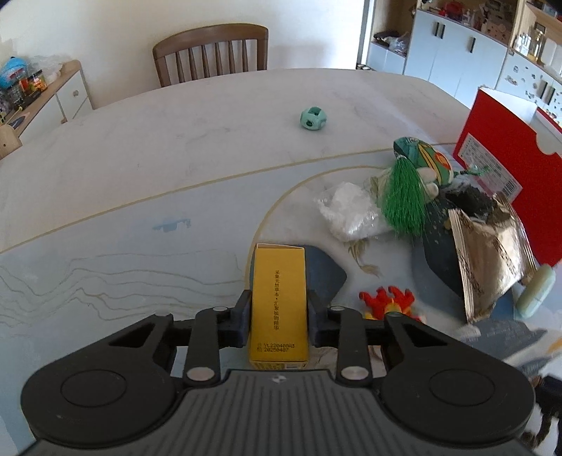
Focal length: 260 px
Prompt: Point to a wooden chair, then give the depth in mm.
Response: (212, 34), 762 millimetres

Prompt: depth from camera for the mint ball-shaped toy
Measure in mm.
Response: approx. 288 millimetres

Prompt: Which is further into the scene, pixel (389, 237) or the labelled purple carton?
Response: not in view

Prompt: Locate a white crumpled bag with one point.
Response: (348, 210)

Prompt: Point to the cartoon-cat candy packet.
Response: not found

